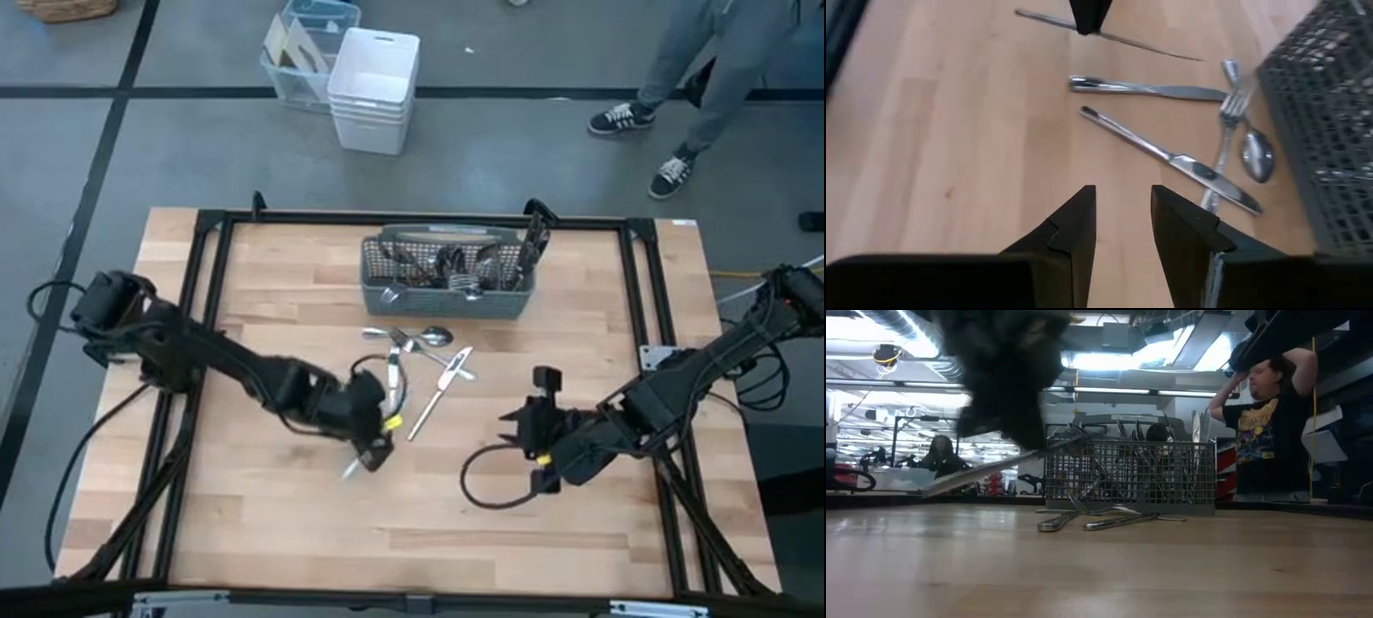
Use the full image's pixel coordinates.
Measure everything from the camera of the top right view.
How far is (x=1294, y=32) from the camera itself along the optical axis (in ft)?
1.09

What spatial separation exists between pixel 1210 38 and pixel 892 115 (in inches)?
16.25

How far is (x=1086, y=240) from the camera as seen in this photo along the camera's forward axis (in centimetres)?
7.8

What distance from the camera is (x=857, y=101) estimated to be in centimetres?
27.2

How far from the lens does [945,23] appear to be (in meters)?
0.33

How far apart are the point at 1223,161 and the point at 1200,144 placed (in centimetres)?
3.1

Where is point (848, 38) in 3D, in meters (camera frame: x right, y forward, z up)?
(-0.273, 0.300, 0.123)

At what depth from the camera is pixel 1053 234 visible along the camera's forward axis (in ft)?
0.22

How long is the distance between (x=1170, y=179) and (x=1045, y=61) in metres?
0.20

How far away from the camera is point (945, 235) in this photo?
9.29 inches

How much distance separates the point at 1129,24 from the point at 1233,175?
0.803 ft

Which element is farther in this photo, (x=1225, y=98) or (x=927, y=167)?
(x=1225, y=98)

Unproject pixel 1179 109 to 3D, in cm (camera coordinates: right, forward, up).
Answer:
(9.8, 33.8, 5.1)

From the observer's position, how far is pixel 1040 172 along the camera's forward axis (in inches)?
10.80

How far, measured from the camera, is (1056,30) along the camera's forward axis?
0.36 metres

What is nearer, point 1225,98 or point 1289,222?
point 1289,222

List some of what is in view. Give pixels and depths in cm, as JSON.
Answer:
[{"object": "fork", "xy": [1229, 108], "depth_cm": 35.0}, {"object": "spoon", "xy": [1256, 156], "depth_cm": 32.2}]
